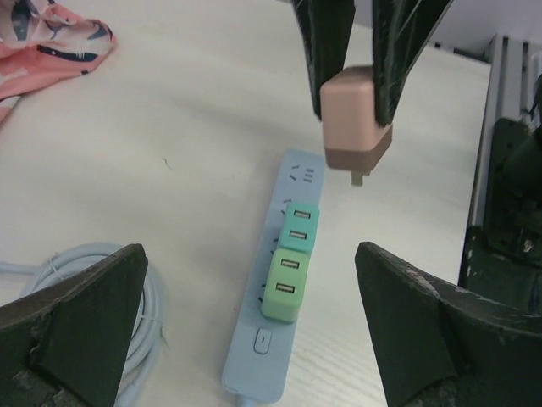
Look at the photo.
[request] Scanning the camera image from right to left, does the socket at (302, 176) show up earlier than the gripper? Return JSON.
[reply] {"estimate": "yes"}
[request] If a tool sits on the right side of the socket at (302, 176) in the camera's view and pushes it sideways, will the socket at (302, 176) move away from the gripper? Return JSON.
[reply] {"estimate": "no"}
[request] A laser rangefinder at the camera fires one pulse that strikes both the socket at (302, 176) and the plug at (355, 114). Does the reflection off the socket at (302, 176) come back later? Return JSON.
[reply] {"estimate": "yes"}
